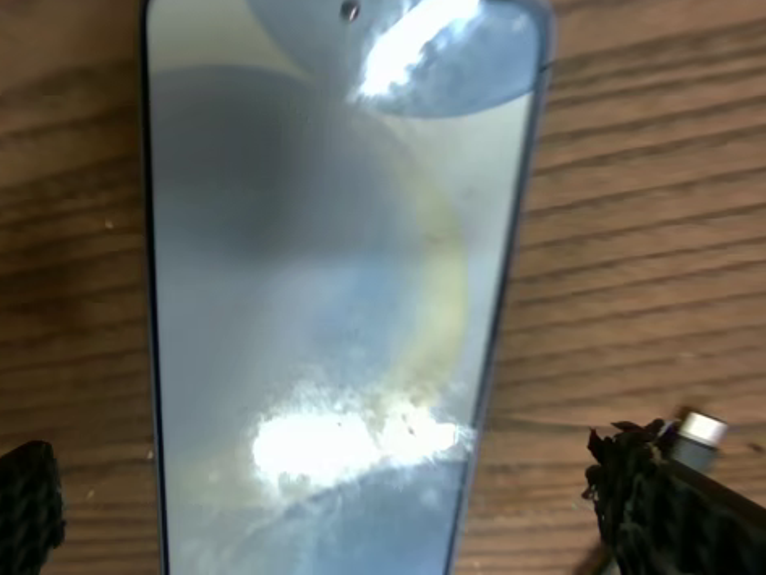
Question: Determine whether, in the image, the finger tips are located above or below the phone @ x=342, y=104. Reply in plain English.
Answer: In the image, the finger tips are below the phone @ x=342, y=104.

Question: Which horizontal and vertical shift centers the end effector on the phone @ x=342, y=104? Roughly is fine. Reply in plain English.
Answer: In its own frame, the gripper should go toward the phone by 6 millimetres right and 59 millimetres up.

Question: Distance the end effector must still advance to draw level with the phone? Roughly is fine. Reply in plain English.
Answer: The approach depth from the fingertips to the phone is about 32 millimetres.

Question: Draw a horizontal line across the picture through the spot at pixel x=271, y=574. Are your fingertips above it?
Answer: Yes.

